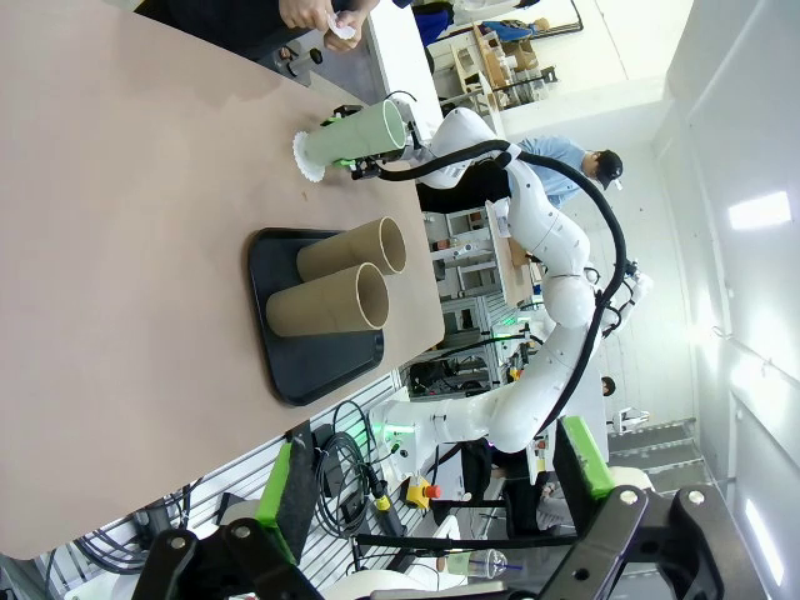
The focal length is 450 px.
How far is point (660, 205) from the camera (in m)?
4.494
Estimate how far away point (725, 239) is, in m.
3.071
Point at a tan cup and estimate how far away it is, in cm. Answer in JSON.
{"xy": [345, 300], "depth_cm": 54.9}
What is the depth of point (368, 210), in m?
0.965
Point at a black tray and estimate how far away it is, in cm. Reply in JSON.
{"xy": [309, 365], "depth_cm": 68.0}
